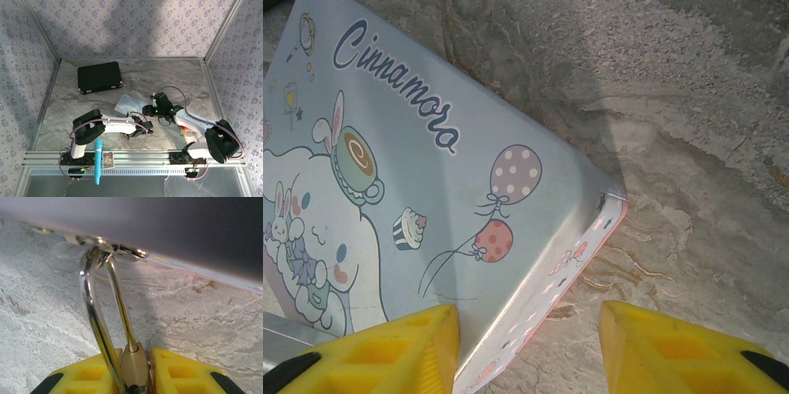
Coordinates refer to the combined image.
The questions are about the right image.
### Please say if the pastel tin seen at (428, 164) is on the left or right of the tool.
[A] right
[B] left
[B]

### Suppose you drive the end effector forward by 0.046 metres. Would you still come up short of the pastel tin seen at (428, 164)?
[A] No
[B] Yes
[A]

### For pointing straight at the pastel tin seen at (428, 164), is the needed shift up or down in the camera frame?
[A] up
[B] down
[A]

